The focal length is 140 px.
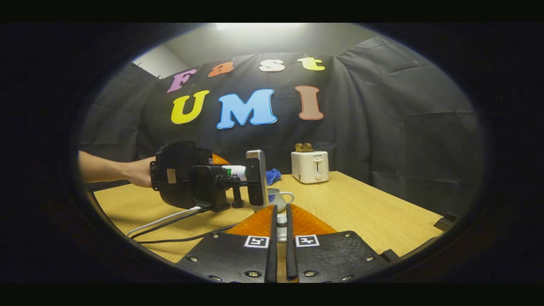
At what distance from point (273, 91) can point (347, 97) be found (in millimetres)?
464

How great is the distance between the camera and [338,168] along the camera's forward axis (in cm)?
74.0

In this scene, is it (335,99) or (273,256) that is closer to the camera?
(273,256)

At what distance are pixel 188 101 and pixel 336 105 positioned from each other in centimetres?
103.1

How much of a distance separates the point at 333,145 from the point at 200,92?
100.2 centimetres

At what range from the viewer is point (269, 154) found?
30.06 inches

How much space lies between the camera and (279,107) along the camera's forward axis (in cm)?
74.3

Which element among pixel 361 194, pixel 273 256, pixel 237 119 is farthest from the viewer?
pixel 237 119

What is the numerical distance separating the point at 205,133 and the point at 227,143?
0.591ft

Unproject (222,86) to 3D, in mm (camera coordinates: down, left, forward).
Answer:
(-562, 360, 784)

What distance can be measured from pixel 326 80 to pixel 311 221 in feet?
3.121

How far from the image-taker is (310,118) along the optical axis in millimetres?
735

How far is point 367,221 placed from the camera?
7.47 inches

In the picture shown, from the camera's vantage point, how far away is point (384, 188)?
1.663ft

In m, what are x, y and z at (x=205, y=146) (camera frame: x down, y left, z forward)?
(-0.076, 0.438, 0.783)

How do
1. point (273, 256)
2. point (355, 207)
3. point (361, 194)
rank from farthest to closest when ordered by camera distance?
1. point (361, 194)
2. point (355, 207)
3. point (273, 256)

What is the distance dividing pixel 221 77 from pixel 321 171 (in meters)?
0.984

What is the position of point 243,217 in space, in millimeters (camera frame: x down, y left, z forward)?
(165, 72, 288)

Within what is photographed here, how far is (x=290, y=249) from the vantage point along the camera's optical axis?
0.061 meters

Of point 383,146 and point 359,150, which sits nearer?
point 383,146

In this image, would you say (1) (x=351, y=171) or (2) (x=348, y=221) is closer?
(2) (x=348, y=221)

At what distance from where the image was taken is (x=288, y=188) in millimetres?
512

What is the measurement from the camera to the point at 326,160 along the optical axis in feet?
1.685
